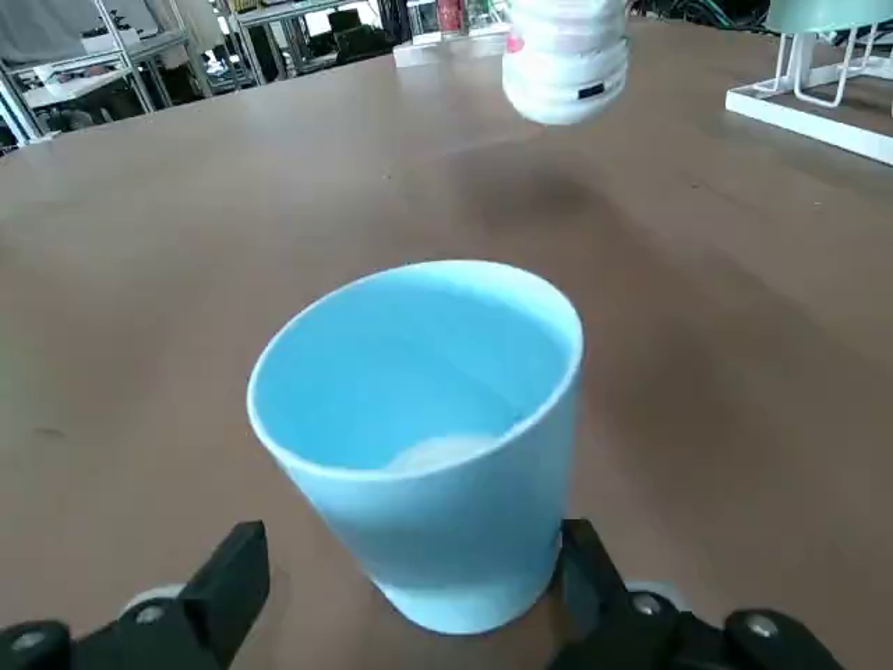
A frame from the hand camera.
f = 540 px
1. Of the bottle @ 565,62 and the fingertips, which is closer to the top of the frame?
The bottle @ 565,62.
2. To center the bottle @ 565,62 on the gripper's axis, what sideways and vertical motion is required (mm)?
Right 63mm, then up 171mm.
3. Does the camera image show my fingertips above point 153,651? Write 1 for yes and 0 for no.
1.
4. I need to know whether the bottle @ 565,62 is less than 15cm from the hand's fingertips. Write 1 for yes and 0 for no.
0
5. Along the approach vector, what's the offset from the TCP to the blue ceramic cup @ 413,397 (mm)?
Approx. 14mm.
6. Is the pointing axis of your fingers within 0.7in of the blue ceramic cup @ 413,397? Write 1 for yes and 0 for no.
0
